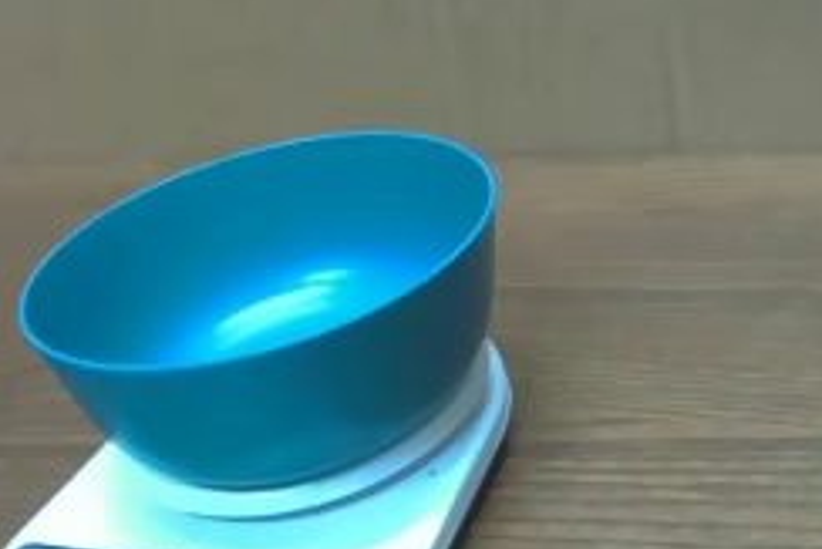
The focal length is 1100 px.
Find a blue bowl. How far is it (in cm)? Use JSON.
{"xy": [254, 318], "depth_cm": 45.5}
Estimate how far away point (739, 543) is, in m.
0.357
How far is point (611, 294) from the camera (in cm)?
51.5
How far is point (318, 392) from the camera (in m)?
0.329
